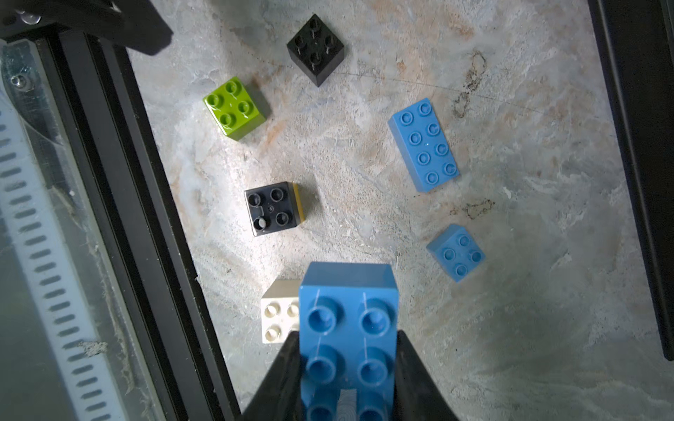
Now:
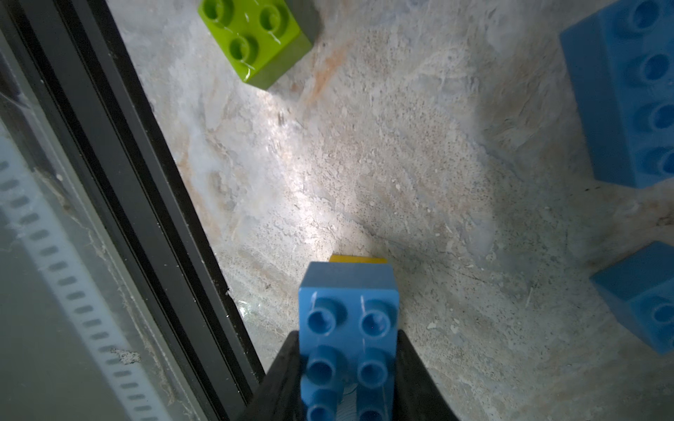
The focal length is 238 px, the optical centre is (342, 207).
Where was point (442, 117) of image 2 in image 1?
[337, 158]
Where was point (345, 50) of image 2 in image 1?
[284, 122]
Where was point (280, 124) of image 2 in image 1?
[245, 160]
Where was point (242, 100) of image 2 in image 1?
[221, 146]
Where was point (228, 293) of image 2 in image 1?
[196, 279]
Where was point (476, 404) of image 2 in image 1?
hidden
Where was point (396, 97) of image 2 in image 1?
[312, 147]
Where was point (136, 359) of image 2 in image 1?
[102, 349]
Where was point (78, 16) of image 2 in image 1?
[114, 92]
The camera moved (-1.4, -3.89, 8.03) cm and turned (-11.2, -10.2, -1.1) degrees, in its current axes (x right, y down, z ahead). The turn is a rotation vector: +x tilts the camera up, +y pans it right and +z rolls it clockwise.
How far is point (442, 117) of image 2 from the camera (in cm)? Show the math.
Match in image 1: (337, 158)
Lens distortion: small
With the camera's turn undone = (337, 158) rotated by (11.2, 10.2, 1.1) degrees = (382, 106)
Shift in x = 382 - 442 = -60 px
Pixels from centre = 382 - 342 = 40 px
Depth = (focal length * move right - pixels from centre * move ahead) / shift = (238 * (-1.4) - 40 * 8.03) / (-60) = (-333.2 - 321.2) / (-60) = -654.4 / (-60) = 10.9 cm
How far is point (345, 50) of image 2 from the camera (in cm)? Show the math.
Match in image 1: (284, 122)
Lens distortion: small, but non-square pixels can throw off triangulation
Depth ≈ 10.5 cm
